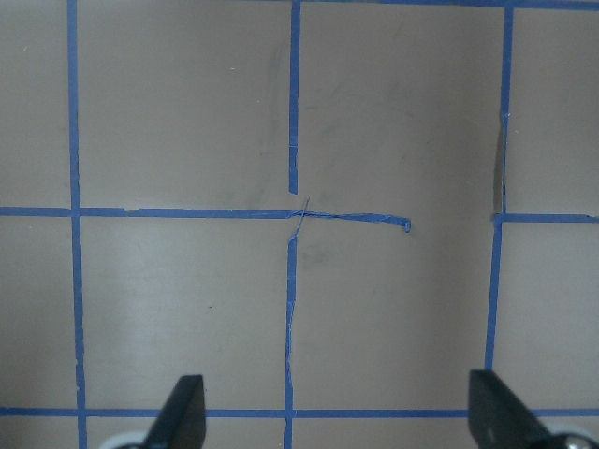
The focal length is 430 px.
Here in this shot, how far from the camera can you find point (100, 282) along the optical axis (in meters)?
0.498

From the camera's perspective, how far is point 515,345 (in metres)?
0.518

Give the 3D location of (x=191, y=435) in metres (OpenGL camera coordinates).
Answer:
(-0.032, -0.062, -0.129)

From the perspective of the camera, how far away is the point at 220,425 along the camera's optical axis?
0.519m

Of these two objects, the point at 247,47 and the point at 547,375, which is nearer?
the point at 247,47

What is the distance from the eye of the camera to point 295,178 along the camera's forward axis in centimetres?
49.1

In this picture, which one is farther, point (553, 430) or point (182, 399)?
point (553, 430)

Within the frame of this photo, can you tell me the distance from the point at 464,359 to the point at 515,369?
0.064m

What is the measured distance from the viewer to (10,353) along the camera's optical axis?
1.654ft

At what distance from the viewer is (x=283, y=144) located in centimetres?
48.7

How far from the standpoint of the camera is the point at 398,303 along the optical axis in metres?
0.509

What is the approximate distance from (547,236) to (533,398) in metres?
0.199

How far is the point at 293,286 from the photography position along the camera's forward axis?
0.504m

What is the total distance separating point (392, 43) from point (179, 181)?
0.925ft

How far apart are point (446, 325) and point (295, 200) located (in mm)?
232

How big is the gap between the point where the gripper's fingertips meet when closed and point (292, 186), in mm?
348

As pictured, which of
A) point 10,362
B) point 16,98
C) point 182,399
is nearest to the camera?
point 182,399

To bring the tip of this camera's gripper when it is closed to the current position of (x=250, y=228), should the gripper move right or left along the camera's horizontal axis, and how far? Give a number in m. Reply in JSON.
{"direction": "left", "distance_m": 0.070}

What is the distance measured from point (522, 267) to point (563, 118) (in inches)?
6.91

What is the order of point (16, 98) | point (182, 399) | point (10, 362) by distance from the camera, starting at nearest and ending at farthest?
point (182, 399) < point (16, 98) < point (10, 362)

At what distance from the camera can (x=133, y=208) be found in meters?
0.490

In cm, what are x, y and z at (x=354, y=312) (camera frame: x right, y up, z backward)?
(6.3, -10.2, -50.9)

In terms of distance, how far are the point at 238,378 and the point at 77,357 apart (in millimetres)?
189

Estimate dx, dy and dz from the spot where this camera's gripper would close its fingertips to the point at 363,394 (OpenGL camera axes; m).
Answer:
(0.063, -0.144, -0.359)

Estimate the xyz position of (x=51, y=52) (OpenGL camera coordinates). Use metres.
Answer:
(-0.271, 0.189, -0.470)

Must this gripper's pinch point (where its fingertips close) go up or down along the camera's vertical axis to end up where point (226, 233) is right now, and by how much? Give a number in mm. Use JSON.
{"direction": "up", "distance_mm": 49}

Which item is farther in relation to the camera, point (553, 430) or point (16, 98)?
point (553, 430)
